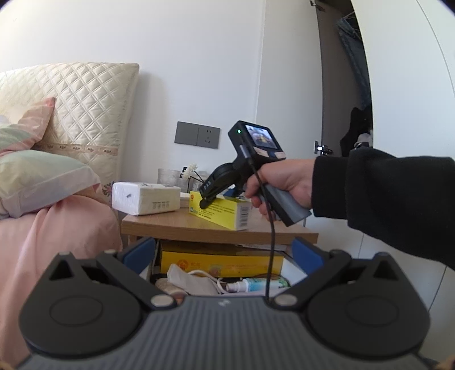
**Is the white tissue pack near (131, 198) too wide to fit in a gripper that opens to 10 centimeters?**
No

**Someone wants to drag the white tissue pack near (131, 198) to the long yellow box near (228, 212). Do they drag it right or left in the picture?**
right

